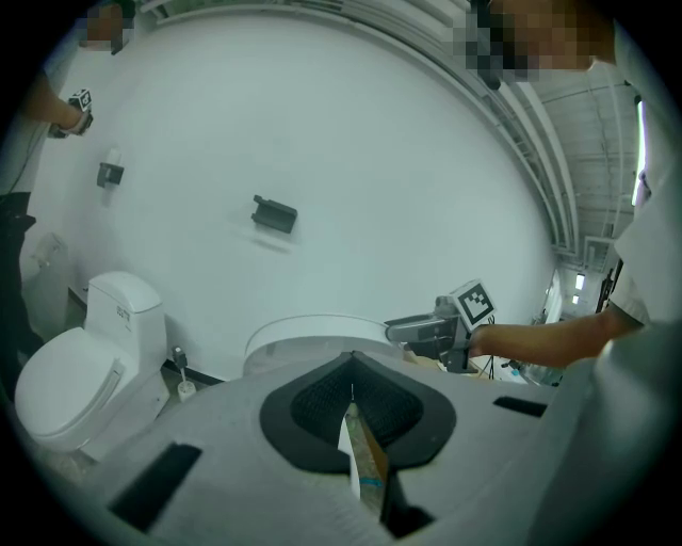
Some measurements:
i need the depth for pixel (338, 282)
(in centimeters) Tell me briefly. 75.9 centimeters, roughly.
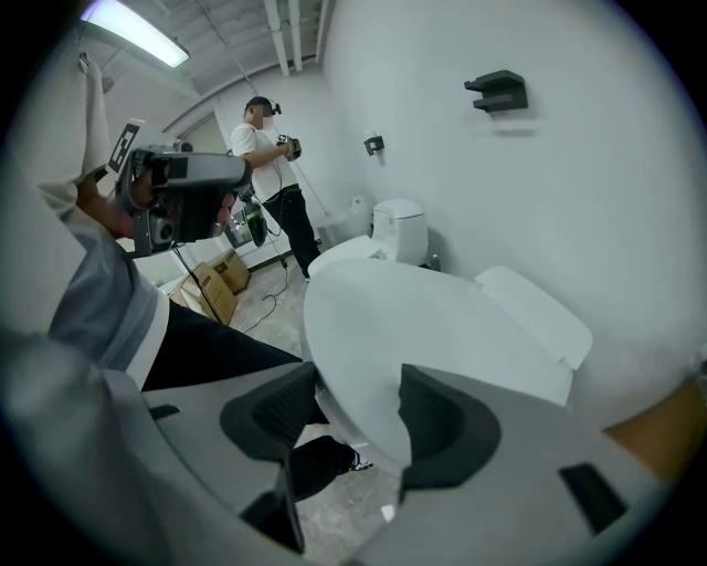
i need the depth for pixel (369, 130)
(in centimeters) Tell me briefly. 110.7 centimeters, roughly.
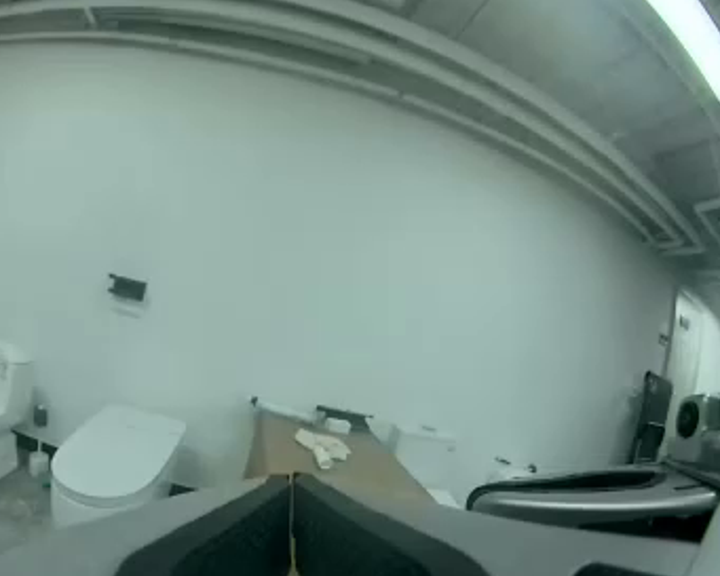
i need the depth for pixel (476, 296)
(in centimeters) Tell me briefly. 191.3 centimeters, roughly.
